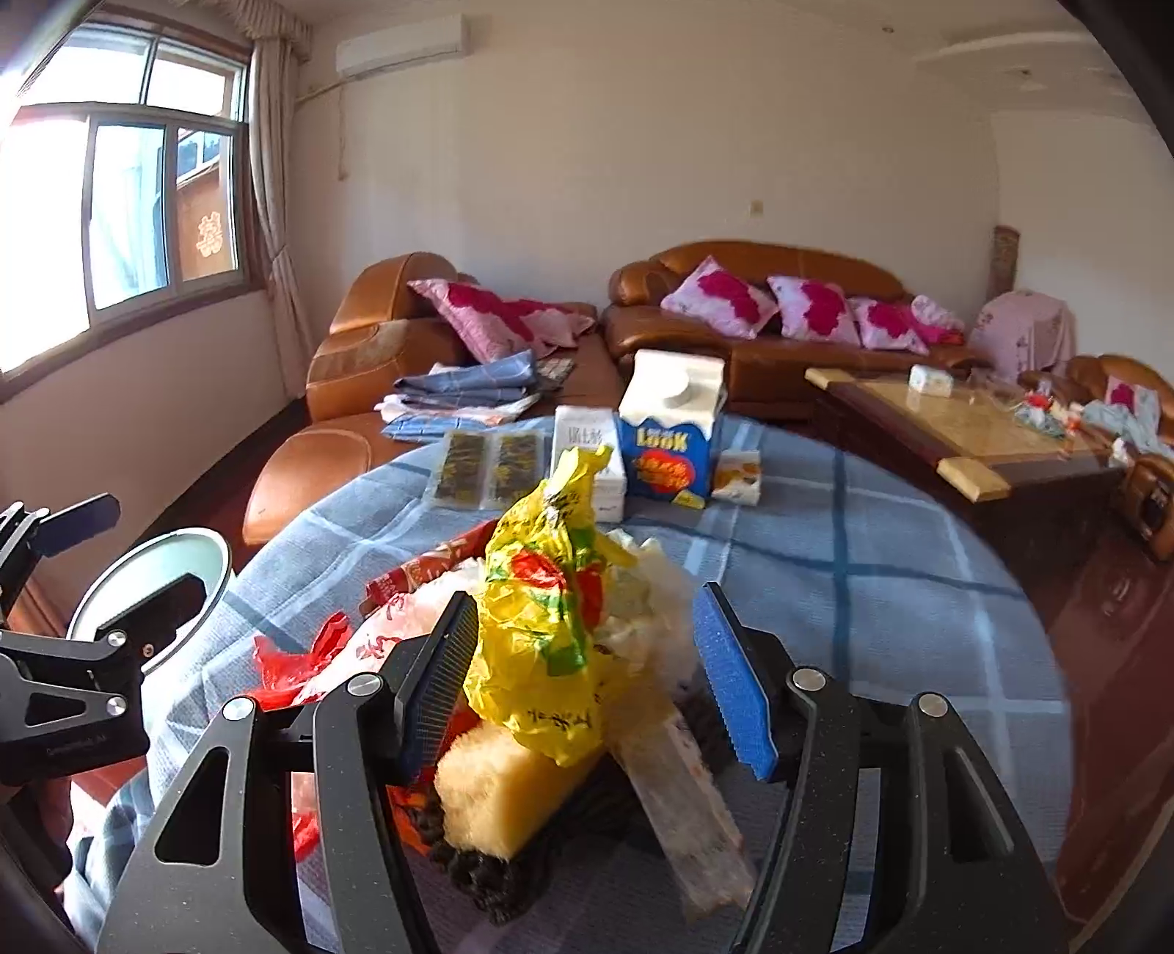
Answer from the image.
Toward the white box seen at column 588, row 428, the yellow plastic bag seen at column 536, row 680 must move in the image in this vertical direction: up.
versus the yellow plastic bag seen at column 536, row 680, the white box seen at column 588, row 428 in camera depth: farther
For the blue milk carton seen at column 674, row 398 versus the yellow plastic bag seen at column 536, row 680 in the camera frame, the vertical direction is up.
